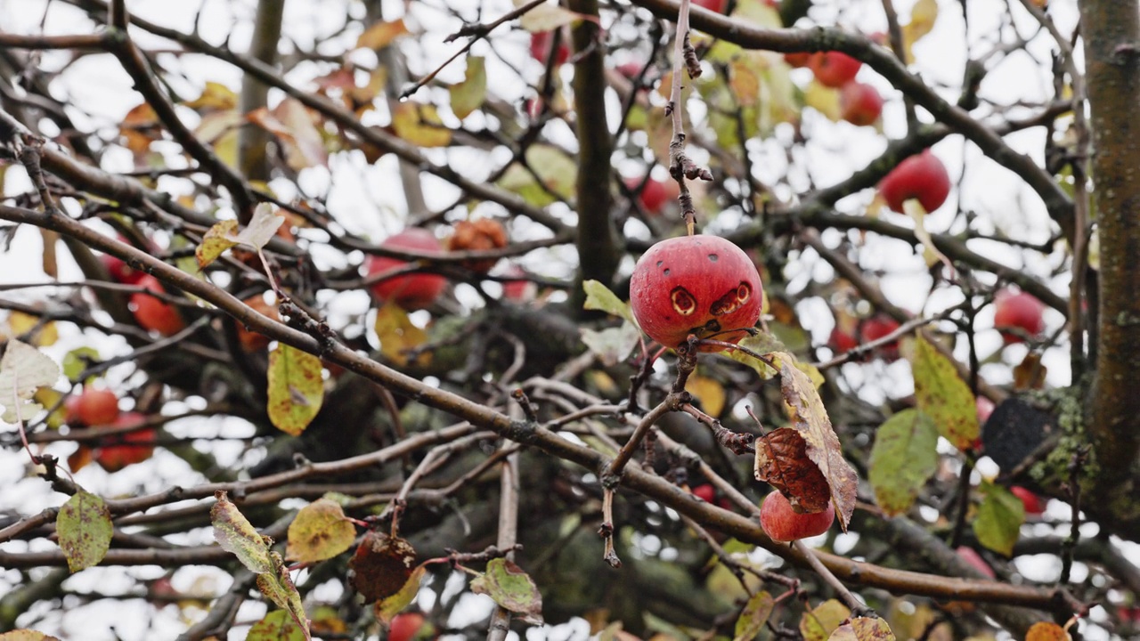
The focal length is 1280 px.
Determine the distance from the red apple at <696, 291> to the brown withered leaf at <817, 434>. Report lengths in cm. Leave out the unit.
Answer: 8.2
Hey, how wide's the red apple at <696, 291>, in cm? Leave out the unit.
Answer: 5.9
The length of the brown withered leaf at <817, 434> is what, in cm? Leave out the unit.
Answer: 7.9
